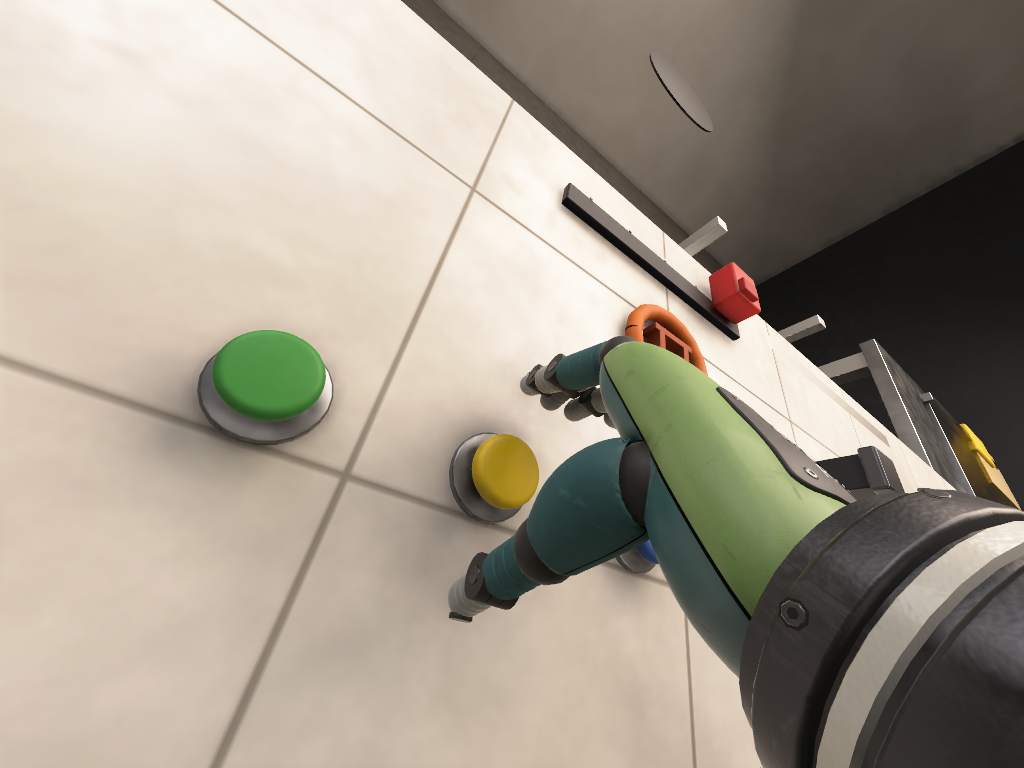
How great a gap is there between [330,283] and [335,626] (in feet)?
0.550

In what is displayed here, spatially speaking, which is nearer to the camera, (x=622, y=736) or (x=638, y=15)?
(x=622, y=736)

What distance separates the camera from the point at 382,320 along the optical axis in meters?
0.214

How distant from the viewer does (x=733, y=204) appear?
283.4cm

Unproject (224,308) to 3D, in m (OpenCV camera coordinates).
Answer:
(-0.135, -0.035, 0.171)

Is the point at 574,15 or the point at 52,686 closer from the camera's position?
the point at 52,686

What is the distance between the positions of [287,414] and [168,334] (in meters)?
0.064

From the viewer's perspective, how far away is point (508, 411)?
0.240 m

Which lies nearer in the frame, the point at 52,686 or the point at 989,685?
the point at 989,685

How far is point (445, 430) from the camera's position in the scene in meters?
0.210

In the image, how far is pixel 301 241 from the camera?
20.5 centimetres

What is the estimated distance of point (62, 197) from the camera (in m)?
0.154

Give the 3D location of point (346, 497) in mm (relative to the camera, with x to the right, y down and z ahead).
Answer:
(-77, 53, 170)

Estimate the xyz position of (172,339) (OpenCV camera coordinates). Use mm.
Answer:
(-145, -19, 156)

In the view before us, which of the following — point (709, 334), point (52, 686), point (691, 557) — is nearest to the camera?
point (691, 557)

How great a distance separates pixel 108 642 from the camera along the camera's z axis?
11.7 cm

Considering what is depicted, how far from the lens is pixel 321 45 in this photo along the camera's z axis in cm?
27.2

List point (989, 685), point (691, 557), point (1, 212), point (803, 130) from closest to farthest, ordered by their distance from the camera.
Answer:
1. point (989, 685)
2. point (691, 557)
3. point (1, 212)
4. point (803, 130)

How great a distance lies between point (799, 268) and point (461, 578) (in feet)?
12.592

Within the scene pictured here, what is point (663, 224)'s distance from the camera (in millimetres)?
2877

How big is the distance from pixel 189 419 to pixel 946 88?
3.686 meters

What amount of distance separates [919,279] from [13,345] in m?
3.506

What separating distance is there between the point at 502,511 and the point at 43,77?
0.298 m
